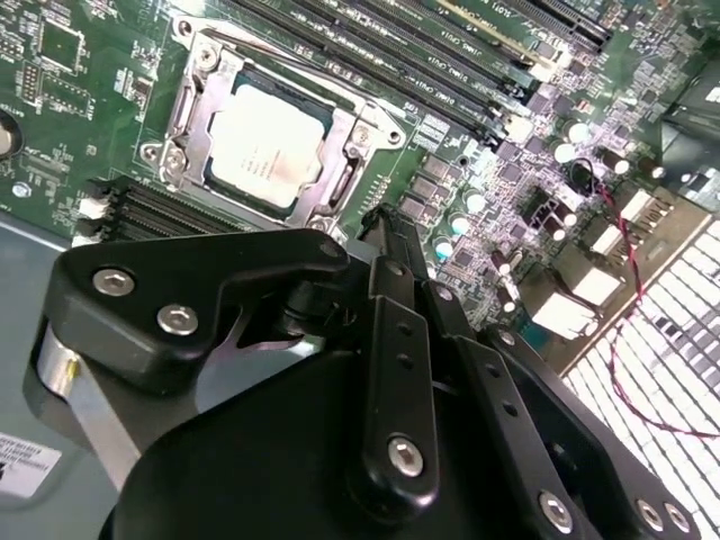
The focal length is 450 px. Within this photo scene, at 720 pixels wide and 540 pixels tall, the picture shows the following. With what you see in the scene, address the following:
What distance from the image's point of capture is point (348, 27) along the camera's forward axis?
17.2cm

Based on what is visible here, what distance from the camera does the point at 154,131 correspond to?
0.648 ft

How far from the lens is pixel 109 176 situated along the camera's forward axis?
0.208 m

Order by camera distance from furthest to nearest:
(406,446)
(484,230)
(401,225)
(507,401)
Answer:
(484,230)
(401,225)
(507,401)
(406,446)

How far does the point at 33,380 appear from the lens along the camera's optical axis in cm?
8.1

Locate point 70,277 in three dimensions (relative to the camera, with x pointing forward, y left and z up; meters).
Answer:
(0.070, 0.046, -0.002)

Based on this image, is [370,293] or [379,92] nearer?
[370,293]

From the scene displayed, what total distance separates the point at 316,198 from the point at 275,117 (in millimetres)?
39

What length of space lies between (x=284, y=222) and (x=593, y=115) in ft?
0.466

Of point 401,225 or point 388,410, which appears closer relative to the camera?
point 388,410

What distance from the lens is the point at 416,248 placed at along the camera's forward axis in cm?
15.2

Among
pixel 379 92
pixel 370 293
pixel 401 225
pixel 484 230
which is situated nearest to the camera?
pixel 370 293

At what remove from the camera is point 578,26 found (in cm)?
16.3

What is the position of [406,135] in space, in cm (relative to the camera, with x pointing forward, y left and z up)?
(19.3, -2.1, 5.7)

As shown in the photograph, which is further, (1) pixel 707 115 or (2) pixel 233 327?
(1) pixel 707 115

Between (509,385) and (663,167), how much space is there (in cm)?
15.0

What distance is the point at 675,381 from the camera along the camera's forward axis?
206 mm

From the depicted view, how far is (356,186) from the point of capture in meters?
0.204

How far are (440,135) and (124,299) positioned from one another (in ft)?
0.505

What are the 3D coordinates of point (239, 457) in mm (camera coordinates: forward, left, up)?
(61, 17, -26)

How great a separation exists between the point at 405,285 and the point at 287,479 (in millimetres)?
67

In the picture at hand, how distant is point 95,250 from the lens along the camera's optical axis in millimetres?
78

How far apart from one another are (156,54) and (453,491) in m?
0.193
